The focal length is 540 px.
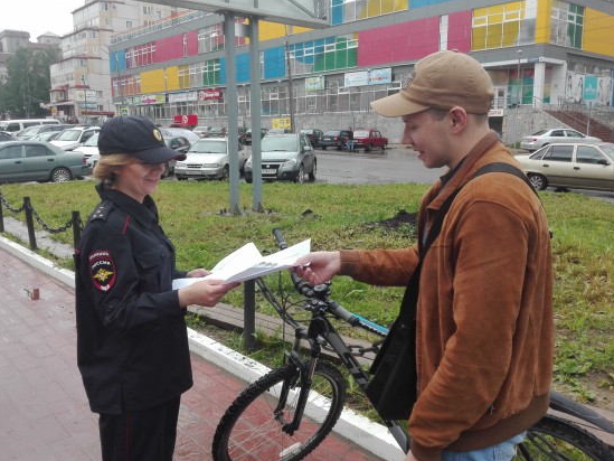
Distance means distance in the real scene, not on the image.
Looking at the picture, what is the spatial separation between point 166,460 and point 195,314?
2.93 meters

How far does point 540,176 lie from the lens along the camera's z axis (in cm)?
1604

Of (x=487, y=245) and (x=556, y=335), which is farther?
(x=556, y=335)

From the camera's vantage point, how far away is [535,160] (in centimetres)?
1615

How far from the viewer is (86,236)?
2077mm

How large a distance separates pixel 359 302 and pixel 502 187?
401 cm

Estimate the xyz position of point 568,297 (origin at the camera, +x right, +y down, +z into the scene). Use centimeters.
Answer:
(252, 64, 521)

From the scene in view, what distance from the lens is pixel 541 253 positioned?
1.55 m

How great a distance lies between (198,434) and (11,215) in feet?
34.7

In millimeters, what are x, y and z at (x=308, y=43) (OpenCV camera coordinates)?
(105, -17621, 51062)

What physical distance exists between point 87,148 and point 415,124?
2287 centimetres

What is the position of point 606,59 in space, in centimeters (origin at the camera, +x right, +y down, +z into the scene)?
(2351, -1337, 4257)

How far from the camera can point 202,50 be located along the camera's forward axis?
198 ft

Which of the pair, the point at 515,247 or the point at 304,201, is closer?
the point at 515,247

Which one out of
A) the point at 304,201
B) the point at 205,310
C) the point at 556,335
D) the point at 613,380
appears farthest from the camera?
the point at 304,201

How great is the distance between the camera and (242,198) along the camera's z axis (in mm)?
13218

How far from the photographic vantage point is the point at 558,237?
22.9 ft

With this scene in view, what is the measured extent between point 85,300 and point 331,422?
1701 millimetres

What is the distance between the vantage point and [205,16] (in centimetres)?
5924

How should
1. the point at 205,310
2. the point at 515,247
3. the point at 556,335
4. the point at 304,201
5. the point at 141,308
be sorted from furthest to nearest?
the point at 304,201
the point at 205,310
the point at 556,335
the point at 141,308
the point at 515,247

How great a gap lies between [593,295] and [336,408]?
10.7 feet

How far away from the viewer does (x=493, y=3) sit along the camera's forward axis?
126ft
